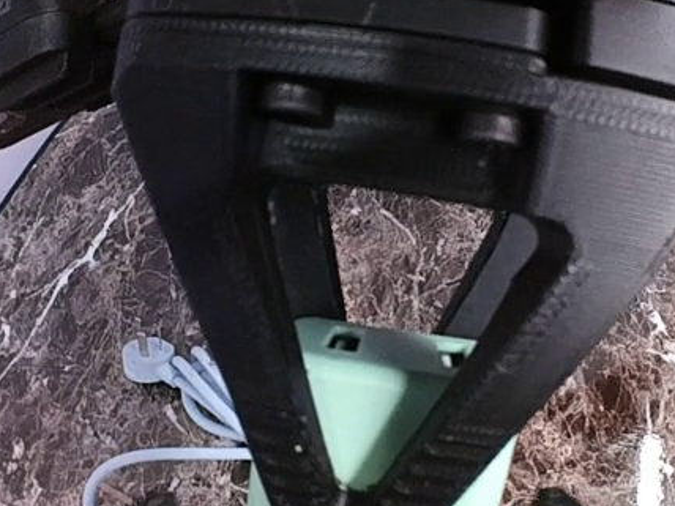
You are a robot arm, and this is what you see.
What is the distance between the camera and the spot at pixel <617, 377>?
Answer: 31.2 cm or so.
Nearer to camera: the green plug at <387, 401>, or the spot at pixel <535, 109>?
Answer: The spot at pixel <535, 109> is the nearer one.
depth of the spot at pixel <620, 177>
Answer: Roughly 4.7 cm.
Can you tell how far the spot at pixel <622, 338> is from the camera?
Answer: I'd estimate 32.8 cm.
